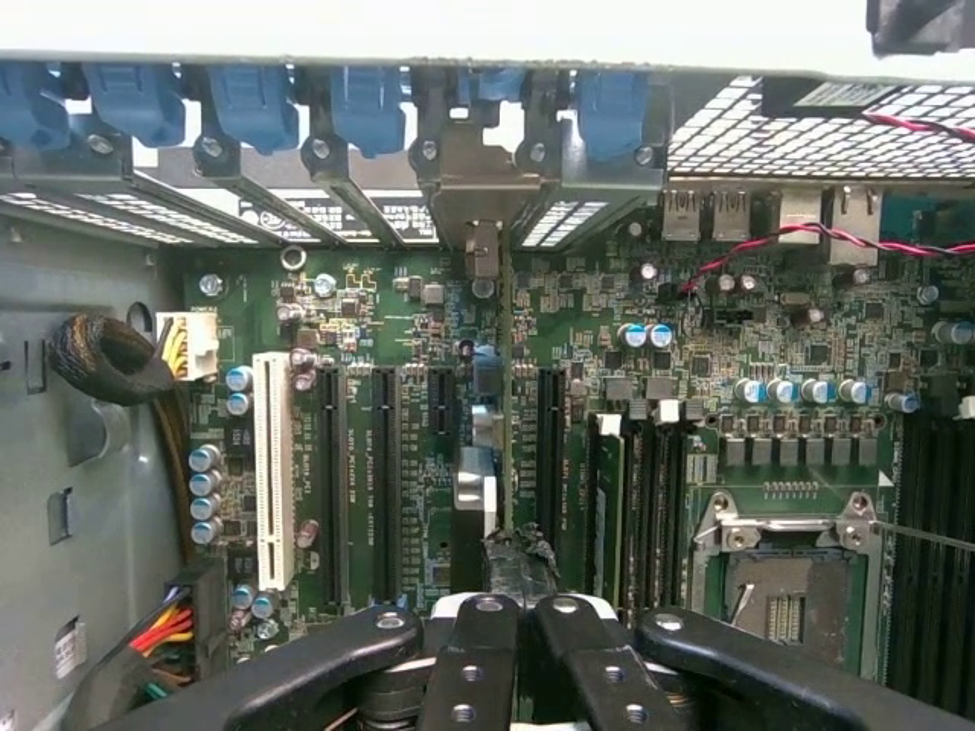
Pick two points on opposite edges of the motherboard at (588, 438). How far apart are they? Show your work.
True size ≈ 27.3 cm
Edge pixels: (192, 426), (898, 448)
Size in pixels = √((898 - 192)² + (448 - 426)²) = 706 px
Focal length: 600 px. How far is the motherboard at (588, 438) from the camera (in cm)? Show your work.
Distance = focal length · true size / size in pixels = 600 · 27.3 / 706 = 23.2 cm
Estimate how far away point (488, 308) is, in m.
0.224
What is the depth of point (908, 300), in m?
0.229
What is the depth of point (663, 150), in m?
0.114
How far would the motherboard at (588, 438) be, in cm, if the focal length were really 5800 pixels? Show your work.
Distance = focal length · true size / size in pixels = 5800 · 27.3 / 706 = 224.3 cm
